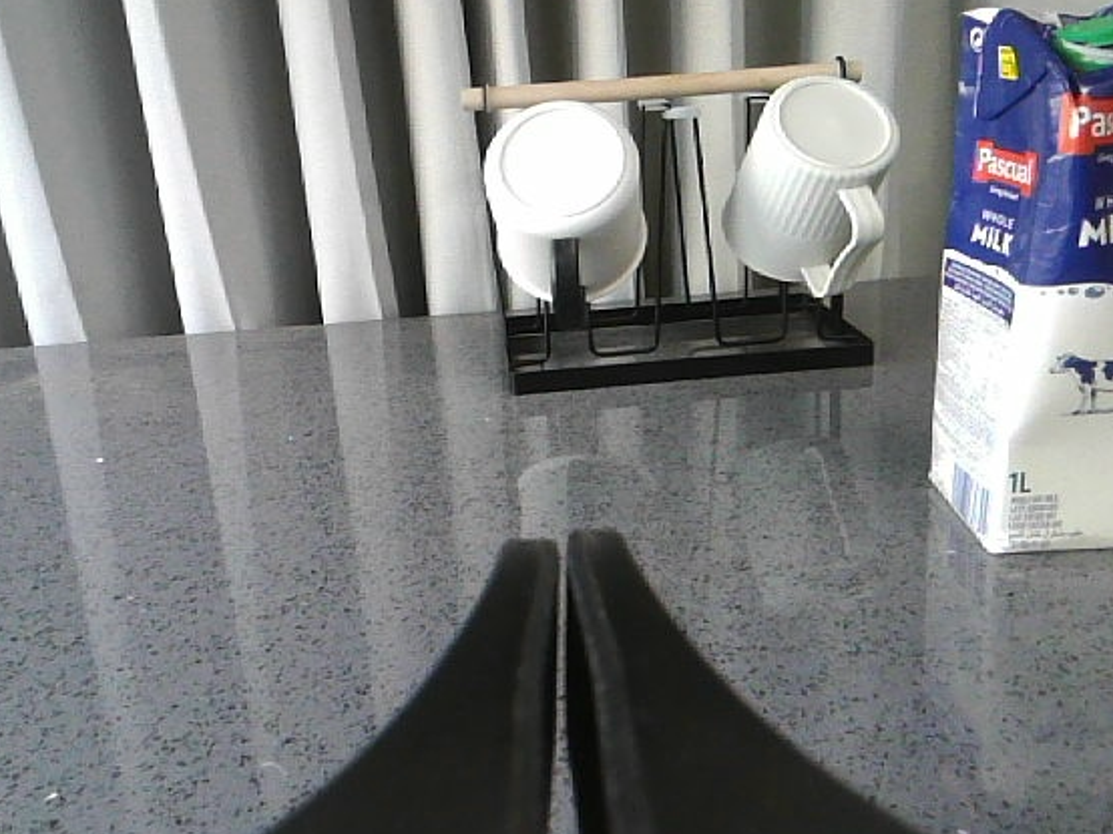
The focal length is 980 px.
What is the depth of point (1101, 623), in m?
0.336
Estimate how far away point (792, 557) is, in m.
0.389
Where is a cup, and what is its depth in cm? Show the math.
Position in the image: (800, 214)
Edges: (779, 278), (858, 85)
Size in the image = sqrt((858 - 779)^2 + (278 - 85)^2) = 209 px
True size: about 11.7 cm
Depth = focal length * true size / size in the image = 980 * 11.7 / 209 = 54.9 cm
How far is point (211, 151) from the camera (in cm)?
71.9
